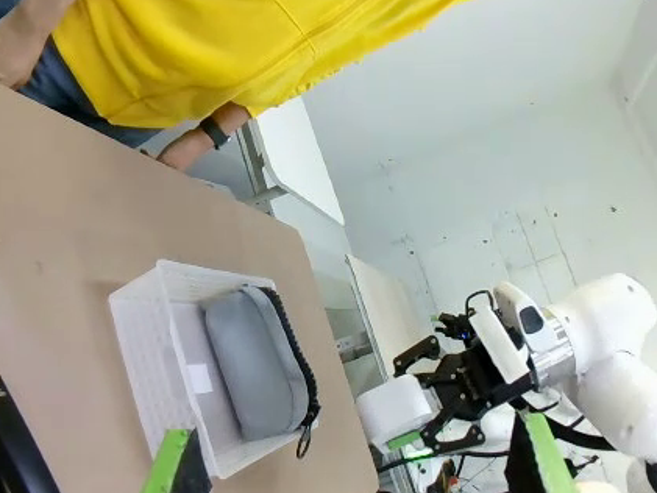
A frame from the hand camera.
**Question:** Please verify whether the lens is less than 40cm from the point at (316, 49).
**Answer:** no

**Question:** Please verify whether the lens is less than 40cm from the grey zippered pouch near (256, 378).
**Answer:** no

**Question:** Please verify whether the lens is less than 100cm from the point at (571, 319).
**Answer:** yes

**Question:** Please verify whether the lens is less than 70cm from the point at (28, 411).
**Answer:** yes

